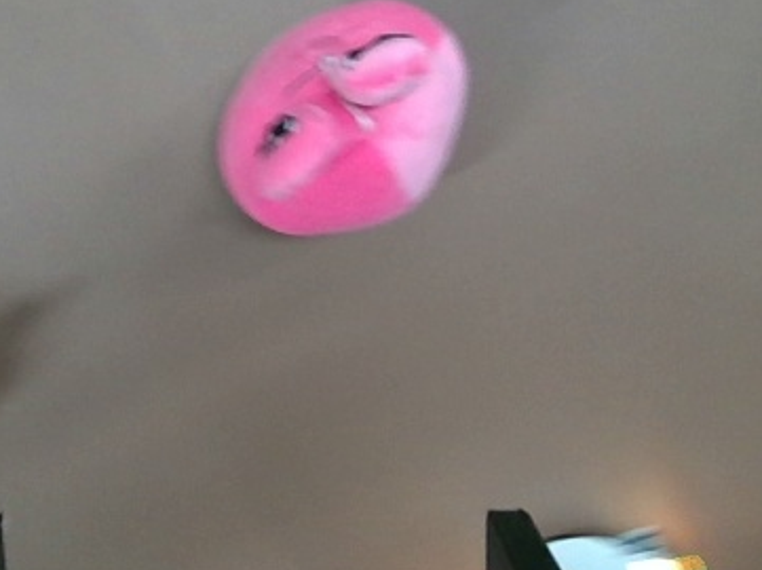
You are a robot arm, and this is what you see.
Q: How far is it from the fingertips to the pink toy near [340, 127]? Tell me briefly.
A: The separation between the fingertips and the pink toy near [340, 127] measures 433 mm.
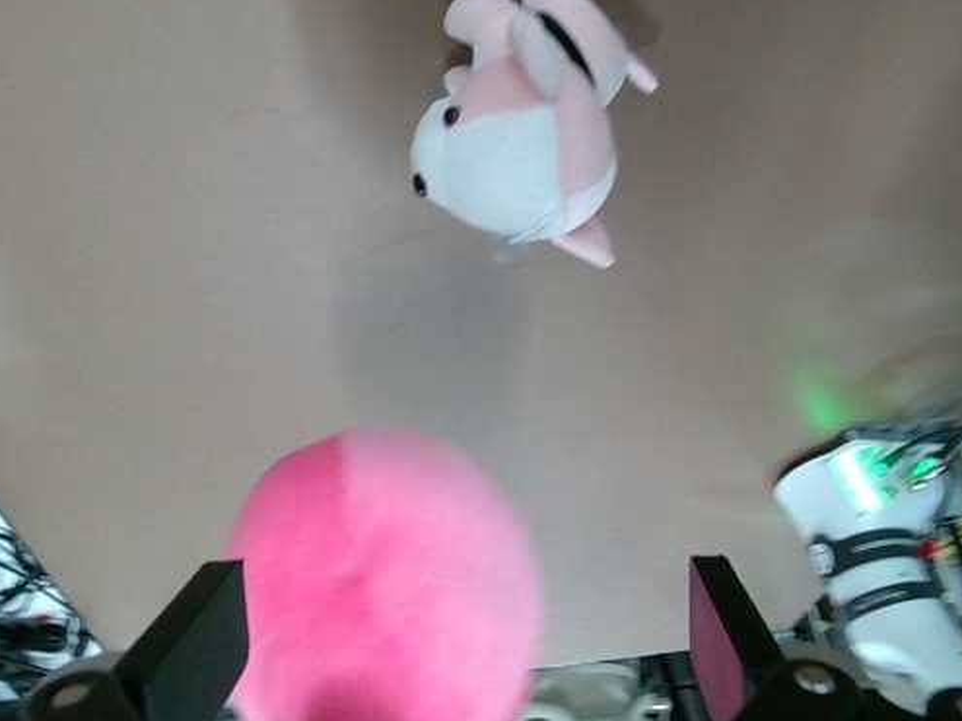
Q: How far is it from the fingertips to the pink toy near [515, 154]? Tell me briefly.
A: The separation between the fingertips and the pink toy near [515, 154] measures 262 mm.
